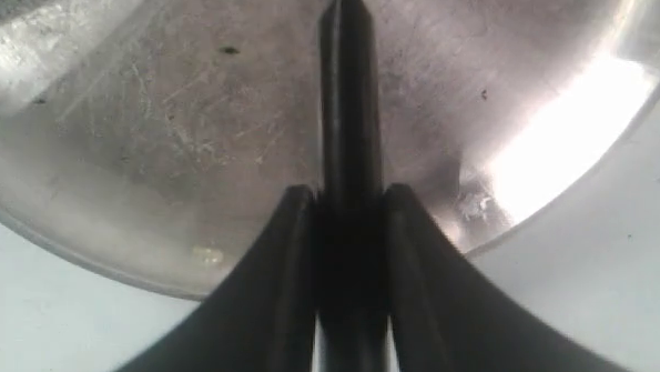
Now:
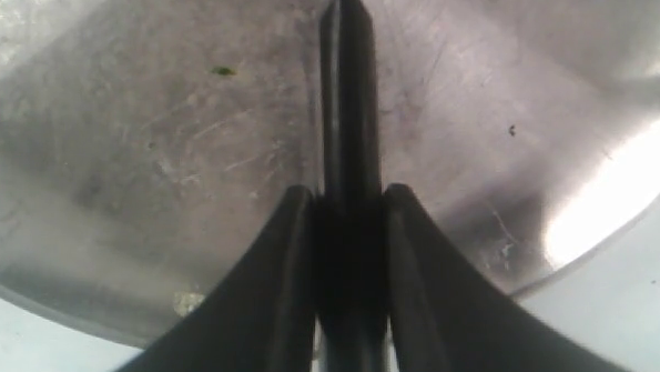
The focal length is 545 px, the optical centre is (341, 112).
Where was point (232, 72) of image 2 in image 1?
[236, 51]
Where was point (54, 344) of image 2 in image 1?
[92, 305]
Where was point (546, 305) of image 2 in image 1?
[530, 265]
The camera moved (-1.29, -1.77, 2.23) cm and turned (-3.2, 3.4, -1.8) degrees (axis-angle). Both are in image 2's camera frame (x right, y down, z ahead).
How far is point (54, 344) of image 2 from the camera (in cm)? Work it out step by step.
Same point in image 1: (92, 305)
Lens distortion: small
With the camera's turn undone = (92, 305) rotated by (3.2, -3.4, 1.8) degrees = (51, 268)
Disparity in y = 268 - 344 = -76 px
Pixels from centre = 268 - 112 = 156 px
Depth = (focal length × move down - pixels from centre × move ahead) / disparity = (545 × (-1.77) - 156 × 2.23) / (-76) = (-964.65 - 347.88) / (-76) = -1312.53 / (-76) = 17.3 cm
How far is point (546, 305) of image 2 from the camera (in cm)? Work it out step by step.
Same point in image 1: (530, 265)
Lens distortion: small
With the camera's turn undone = (530, 265) rotated by (3.2, -3.4, 1.8) degrees = (488, 235)
Disparity in y = 235 - 305 = -70 px
Pixels from centre = 235 - 112 = 123 px
Depth = (focal length × move down - pixels from centre × move ahead) / disparity = (545 × (-1.77) - 123 × 2.23) / (-70) = (-964.65 - 274.29) / (-70) = -1238.94 / (-70) = 17.7 cm
